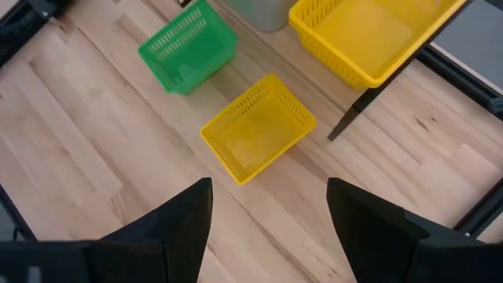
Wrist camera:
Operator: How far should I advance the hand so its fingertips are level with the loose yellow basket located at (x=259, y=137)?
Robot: 32.9 cm
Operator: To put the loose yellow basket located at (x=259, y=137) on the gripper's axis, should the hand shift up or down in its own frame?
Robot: down
